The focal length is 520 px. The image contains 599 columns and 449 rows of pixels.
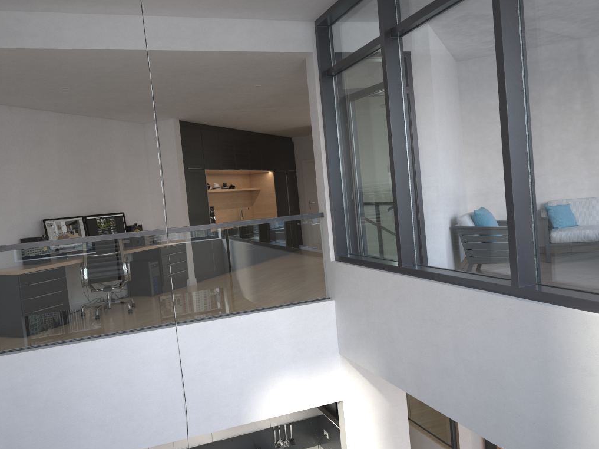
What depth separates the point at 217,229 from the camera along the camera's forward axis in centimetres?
500

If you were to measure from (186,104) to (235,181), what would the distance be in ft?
12.8

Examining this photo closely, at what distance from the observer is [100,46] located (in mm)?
4508

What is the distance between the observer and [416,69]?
3.89 metres

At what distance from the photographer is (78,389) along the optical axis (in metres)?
4.50

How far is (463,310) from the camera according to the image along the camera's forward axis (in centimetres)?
338

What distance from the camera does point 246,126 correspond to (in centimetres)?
995

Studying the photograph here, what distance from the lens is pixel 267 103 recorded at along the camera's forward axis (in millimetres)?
7757

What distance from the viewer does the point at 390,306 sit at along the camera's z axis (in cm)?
428

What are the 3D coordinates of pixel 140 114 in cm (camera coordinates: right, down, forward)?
(-234, -163, 769)

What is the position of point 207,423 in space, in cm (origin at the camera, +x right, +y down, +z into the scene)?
(-86, 187, 490)

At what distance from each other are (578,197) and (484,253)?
811 mm

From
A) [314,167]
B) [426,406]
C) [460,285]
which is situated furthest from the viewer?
[314,167]

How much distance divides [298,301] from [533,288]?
276 centimetres

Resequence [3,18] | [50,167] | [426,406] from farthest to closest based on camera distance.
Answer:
1. [426,406]
2. [50,167]
3. [3,18]

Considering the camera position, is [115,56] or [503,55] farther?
[115,56]

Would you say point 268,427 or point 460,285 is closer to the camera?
point 460,285

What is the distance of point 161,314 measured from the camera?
483cm

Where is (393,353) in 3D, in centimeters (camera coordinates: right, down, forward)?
(78, 106, 430)

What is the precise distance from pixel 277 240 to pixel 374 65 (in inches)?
74.8

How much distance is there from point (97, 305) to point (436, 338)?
2.92 meters

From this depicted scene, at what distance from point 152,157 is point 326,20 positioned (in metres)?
4.53

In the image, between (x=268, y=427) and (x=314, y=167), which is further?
(x=314, y=167)
